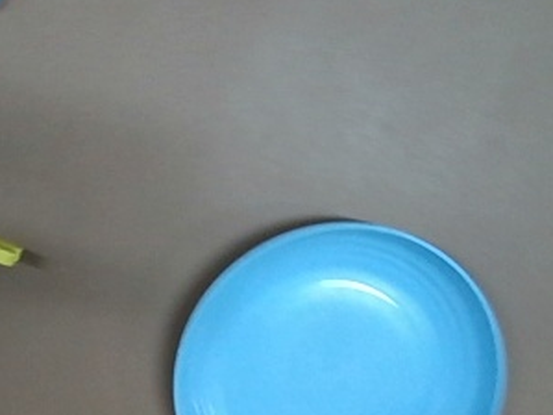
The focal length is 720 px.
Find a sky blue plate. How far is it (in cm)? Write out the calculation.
Position in the image: (341, 371)
Opposite edges: (174, 378), (505, 378)
Size in the image = 505 - 174 = 331 px
Actual size ≈ 19.7 cm
Distance from the camera = focal length × actual size / size in the image = 720 × 19.7 / 331 = 42.9 cm
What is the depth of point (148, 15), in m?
0.40
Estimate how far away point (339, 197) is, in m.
0.43
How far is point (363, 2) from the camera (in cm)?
40.3
